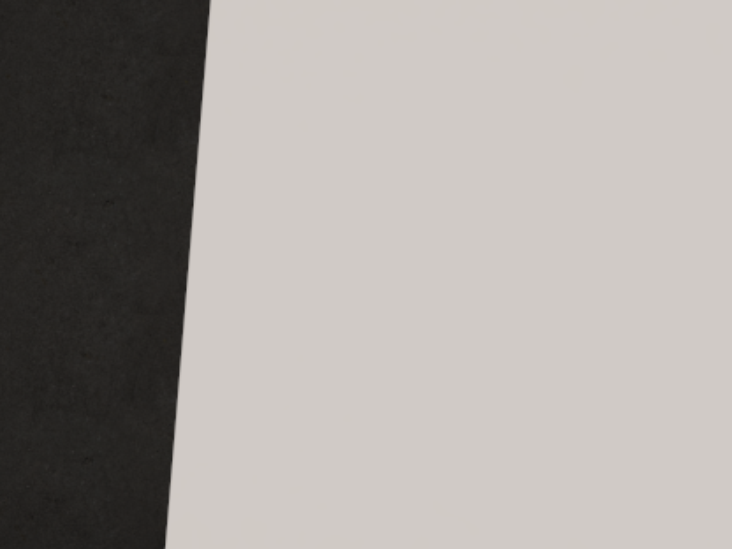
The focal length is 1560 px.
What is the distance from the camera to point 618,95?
2.12 m

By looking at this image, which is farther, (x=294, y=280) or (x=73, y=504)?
(x=73, y=504)

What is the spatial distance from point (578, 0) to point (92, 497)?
4.36 metres

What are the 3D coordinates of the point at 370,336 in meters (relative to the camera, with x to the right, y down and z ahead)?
(0.01, 0.09, 2.16)

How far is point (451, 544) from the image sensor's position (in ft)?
7.07

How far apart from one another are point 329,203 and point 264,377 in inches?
10.2

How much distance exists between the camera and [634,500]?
213 cm

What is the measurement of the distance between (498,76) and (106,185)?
13.4 ft

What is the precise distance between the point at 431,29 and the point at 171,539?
0.80 meters

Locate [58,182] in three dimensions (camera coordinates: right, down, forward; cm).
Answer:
(-119, -36, 605)

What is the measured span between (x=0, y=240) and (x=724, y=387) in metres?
4.40

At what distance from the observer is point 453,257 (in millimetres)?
2145

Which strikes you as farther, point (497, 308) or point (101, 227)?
point (101, 227)

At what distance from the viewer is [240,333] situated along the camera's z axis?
2173mm

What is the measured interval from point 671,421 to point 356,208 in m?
0.52

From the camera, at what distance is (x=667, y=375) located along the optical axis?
212cm

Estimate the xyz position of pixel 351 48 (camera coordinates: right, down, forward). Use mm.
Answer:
(-20, -312, 2149)

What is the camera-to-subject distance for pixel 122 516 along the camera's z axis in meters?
6.07

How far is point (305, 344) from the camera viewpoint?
217 centimetres

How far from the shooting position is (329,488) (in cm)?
217
